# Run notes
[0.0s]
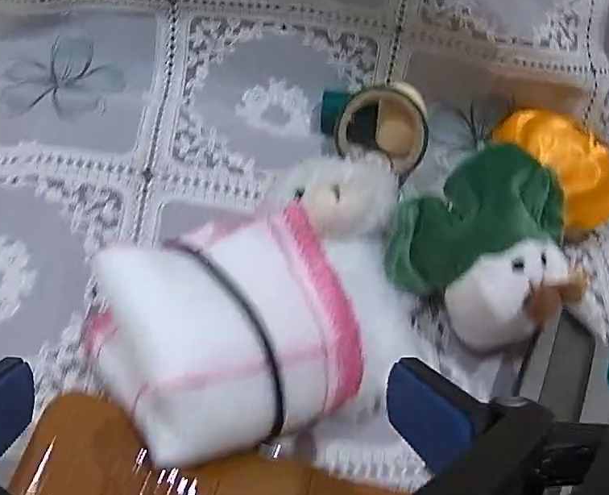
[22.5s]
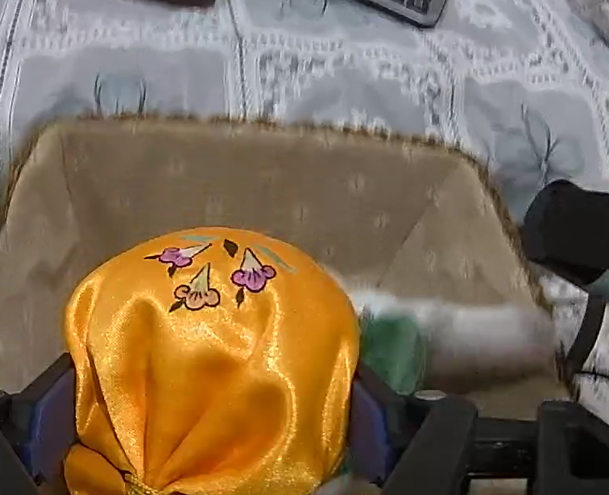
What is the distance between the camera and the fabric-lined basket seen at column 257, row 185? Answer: 300 millimeters
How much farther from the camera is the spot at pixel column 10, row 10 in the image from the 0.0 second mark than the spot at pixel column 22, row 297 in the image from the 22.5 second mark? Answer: 97 millimeters
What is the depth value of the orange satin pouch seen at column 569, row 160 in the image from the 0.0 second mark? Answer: 293 millimeters
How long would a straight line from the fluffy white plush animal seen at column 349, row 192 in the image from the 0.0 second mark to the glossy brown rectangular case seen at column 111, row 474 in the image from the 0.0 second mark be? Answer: 143 millimeters
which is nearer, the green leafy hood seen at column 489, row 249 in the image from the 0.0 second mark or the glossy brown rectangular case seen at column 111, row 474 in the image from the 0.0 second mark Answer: the glossy brown rectangular case
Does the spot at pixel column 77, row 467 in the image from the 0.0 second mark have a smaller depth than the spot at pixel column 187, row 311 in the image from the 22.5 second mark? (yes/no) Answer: no
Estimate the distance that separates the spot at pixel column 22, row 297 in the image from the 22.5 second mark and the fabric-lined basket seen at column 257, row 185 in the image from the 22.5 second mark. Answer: 132 millimeters
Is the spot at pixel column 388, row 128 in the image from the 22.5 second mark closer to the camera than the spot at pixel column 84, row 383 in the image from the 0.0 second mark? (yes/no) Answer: no
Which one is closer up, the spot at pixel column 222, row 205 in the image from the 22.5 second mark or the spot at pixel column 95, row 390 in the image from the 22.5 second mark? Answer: the spot at pixel column 95, row 390 in the image from the 22.5 second mark
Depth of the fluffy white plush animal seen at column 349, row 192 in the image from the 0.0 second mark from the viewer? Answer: 247 millimeters
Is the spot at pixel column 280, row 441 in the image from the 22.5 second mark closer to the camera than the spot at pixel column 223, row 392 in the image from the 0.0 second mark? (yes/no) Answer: yes
